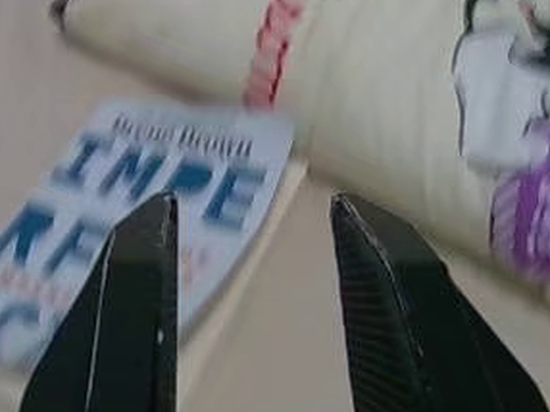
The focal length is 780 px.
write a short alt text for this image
blurry gripper view of a paperback and a cream cushion on a pale surface.
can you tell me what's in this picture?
a robot gripper's two black fingers are in front of a paperback book with big blue letters, lying on a pale surface beside a cream pillow with red and purple designs.
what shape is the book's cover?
rectangular, with slightly curled edges
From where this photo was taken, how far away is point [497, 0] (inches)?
18.2
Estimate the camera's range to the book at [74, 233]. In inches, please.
17.7
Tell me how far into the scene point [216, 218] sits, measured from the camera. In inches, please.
17.4
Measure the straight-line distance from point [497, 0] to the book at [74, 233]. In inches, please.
11.0
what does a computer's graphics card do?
it handles the work of drawing images and video for the screen.
